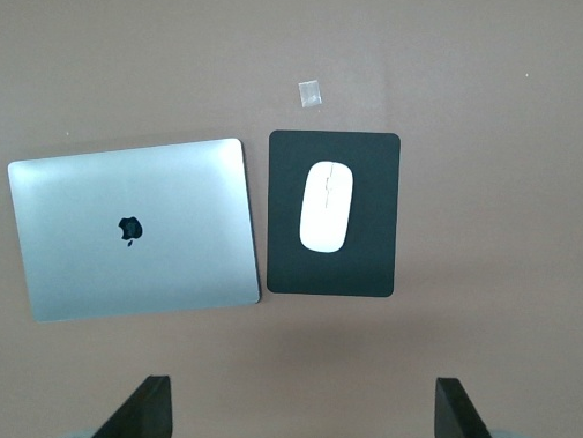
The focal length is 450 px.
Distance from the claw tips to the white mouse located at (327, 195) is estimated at 0.387 m.
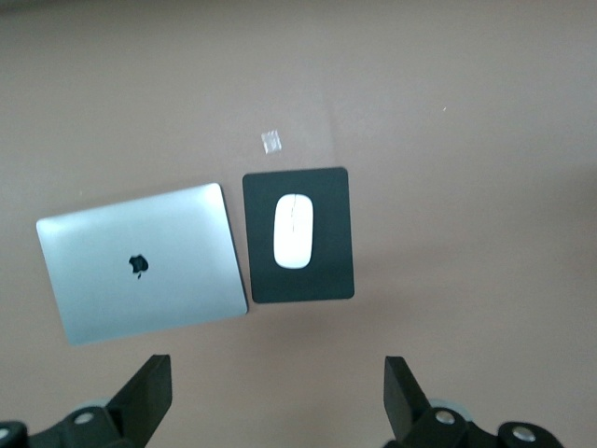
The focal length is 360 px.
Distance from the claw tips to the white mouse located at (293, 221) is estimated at 0.385 m.
